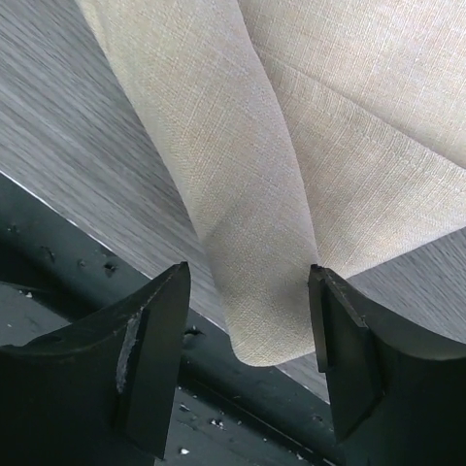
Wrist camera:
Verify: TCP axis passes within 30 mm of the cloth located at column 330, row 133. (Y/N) N
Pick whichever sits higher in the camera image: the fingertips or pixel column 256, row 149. pixel column 256, row 149
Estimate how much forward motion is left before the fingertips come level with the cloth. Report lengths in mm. 57
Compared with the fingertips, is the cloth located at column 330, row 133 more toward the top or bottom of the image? top
